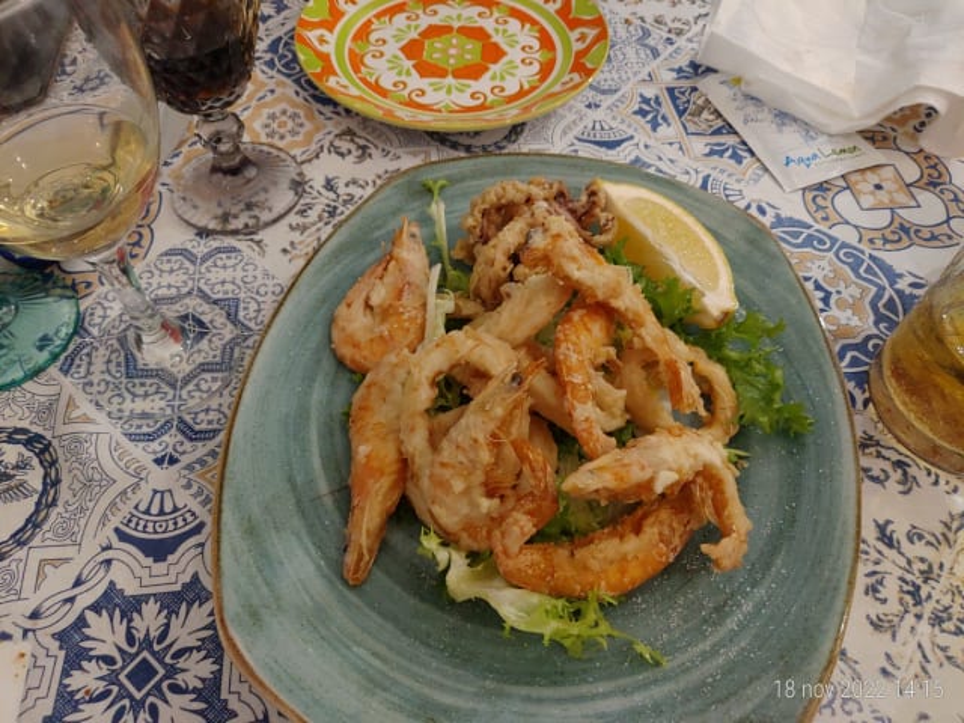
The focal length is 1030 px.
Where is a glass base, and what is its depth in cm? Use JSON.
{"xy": [158, 363], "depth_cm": 45.2}
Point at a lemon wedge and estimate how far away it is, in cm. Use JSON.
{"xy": [674, 247], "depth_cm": 44.3}
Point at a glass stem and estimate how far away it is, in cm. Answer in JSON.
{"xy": [140, 311], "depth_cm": 44.4}
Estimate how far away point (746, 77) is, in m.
0.563
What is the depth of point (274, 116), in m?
0.558
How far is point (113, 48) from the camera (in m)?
0.388
